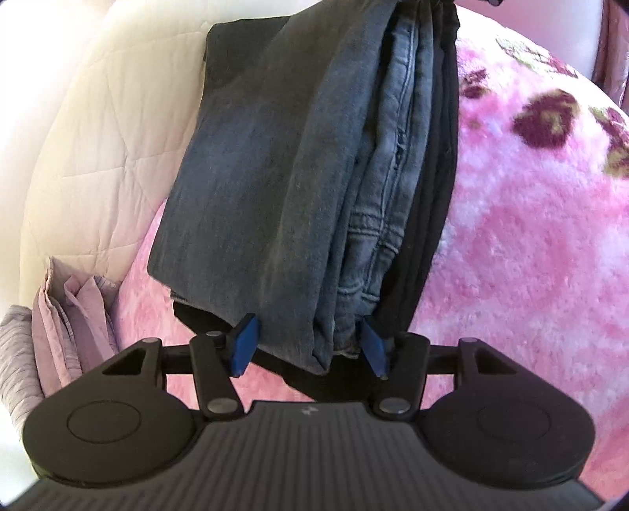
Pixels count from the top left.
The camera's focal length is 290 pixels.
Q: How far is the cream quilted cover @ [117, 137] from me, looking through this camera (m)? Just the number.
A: 0.351
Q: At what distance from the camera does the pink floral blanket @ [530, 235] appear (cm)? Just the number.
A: 14.6
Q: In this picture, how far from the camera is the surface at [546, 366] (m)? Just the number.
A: 0.126
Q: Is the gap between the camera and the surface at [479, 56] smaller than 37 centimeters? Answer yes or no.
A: Yes
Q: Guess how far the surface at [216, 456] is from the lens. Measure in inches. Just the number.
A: 1.8
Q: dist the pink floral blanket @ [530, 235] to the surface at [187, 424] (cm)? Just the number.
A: 19.5
